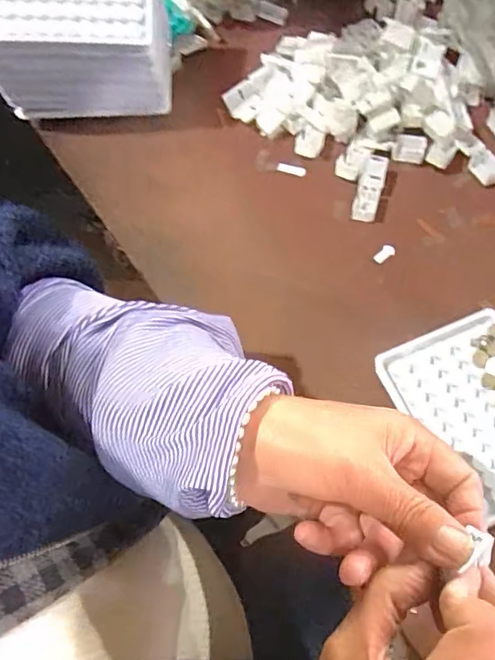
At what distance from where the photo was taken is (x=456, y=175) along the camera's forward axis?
1.390 feet

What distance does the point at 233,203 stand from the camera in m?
0.454

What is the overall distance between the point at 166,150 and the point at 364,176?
0.578 feet

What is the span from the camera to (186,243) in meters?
0.440

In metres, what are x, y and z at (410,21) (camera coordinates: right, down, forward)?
(0.151, -0.259, 0.465)

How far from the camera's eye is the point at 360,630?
19.0 cm

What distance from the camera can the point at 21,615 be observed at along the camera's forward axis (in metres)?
0.230

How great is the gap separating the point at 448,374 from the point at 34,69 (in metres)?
0.393

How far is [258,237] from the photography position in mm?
432

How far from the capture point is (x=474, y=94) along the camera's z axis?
453mm

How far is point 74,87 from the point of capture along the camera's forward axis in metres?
0.474

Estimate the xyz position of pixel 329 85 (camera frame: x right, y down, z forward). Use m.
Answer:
(0.080, -0.200, 0.462)

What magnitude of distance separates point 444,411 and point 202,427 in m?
0.174

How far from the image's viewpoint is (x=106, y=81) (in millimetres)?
465

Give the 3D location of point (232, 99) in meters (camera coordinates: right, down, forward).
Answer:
(-0.002, -0.188, 0.476)

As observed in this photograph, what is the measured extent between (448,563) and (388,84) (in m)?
0.384
